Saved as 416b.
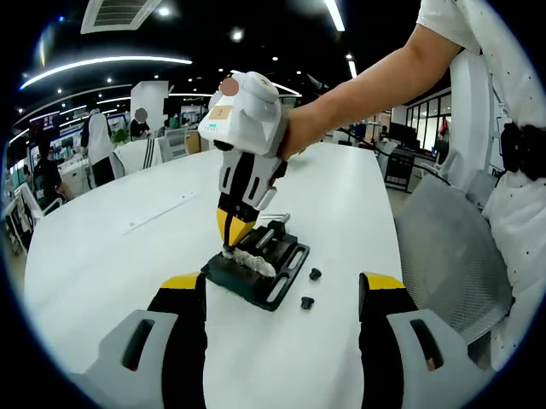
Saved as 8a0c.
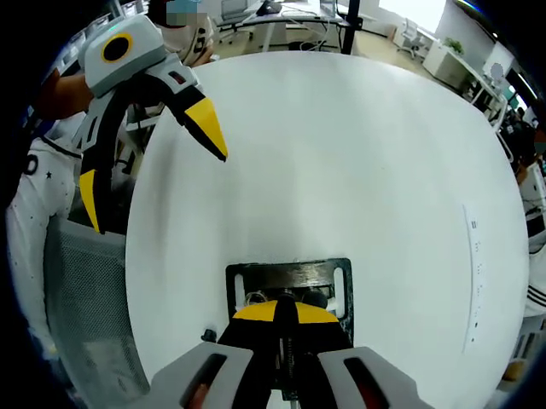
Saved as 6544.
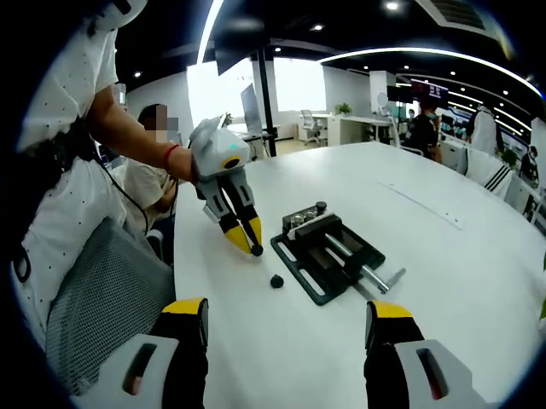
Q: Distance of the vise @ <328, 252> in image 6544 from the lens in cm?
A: approximately 25.7 cm
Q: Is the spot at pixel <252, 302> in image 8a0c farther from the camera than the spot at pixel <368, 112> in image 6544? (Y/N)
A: N
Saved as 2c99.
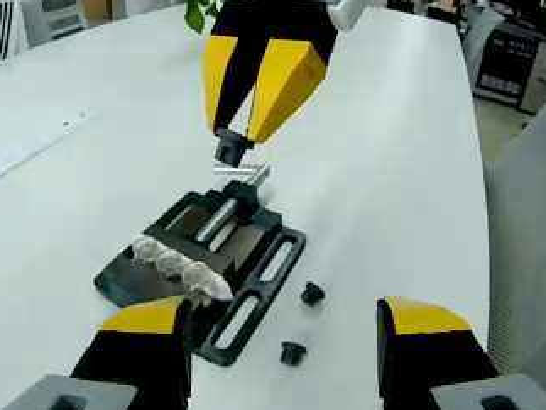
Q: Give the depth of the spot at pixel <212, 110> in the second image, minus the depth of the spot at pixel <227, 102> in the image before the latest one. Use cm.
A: -345.0 cm
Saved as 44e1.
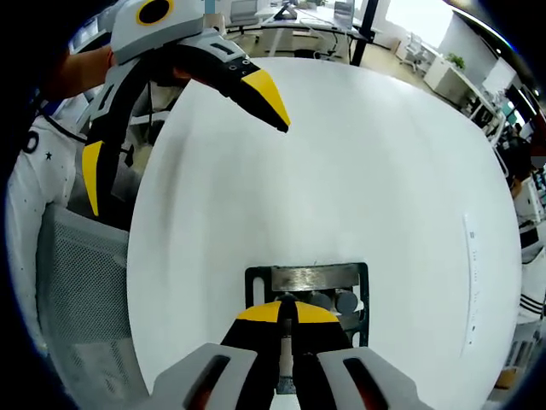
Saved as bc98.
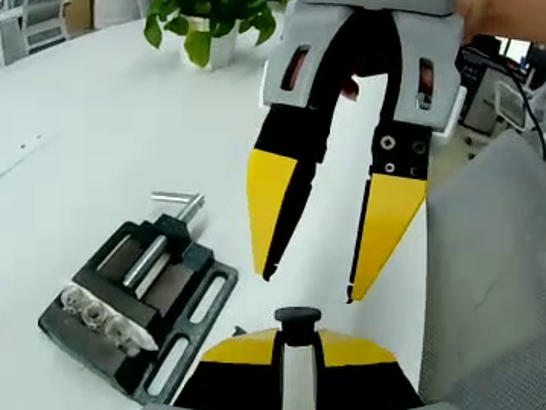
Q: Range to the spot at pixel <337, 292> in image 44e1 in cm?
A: approximately 13.9 cm
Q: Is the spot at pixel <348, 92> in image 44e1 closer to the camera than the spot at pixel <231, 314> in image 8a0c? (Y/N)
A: N
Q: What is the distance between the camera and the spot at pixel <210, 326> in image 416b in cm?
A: approximately 17.7 cm
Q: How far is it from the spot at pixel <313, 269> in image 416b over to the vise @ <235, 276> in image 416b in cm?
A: approximately 12.5 cm
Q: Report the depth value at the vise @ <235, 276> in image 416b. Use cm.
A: approximately 21.5 cm
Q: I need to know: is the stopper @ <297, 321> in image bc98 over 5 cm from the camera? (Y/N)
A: Y
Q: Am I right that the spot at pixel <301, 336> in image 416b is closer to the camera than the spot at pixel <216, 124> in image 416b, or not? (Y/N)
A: N
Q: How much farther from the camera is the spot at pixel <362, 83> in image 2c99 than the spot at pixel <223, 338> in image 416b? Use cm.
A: 53.3 cm
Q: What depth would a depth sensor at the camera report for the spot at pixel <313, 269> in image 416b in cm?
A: approximately 26.9 cm
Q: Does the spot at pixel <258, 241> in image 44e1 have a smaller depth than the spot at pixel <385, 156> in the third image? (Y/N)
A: Y
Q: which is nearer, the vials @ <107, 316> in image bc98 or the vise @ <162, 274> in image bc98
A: the vials
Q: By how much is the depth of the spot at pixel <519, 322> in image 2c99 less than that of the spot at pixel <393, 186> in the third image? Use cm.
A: 22.2 cm
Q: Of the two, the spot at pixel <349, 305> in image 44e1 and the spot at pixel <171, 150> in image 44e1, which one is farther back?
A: the spot at pixel <171, 150> in image 44e1
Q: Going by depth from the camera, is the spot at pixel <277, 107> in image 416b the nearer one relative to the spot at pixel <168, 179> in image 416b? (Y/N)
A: Y
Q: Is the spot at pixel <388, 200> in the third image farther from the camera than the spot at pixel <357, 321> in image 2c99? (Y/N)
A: Y
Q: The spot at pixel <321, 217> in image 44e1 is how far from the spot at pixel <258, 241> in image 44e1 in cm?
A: approximately 8.0 cm
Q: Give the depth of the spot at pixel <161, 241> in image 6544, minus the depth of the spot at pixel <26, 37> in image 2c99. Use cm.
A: -18.0 cm
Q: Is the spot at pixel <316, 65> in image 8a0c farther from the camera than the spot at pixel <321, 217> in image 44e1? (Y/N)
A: Y
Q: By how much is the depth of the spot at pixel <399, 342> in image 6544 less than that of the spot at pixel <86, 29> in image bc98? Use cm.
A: 364.8 cm
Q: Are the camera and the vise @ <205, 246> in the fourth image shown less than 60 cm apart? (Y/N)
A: Y
